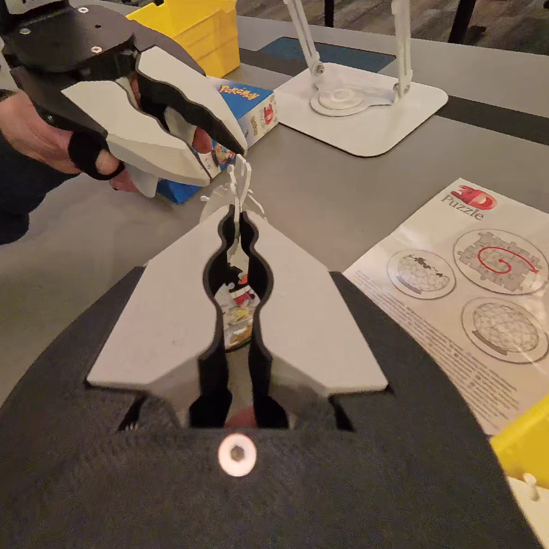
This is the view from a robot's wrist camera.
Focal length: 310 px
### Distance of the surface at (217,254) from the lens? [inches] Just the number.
3.9

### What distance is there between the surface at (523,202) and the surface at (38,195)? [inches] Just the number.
17.5

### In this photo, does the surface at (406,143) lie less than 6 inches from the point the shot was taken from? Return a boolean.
false

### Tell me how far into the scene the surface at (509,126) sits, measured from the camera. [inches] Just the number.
14.5

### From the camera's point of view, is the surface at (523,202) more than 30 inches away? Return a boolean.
false

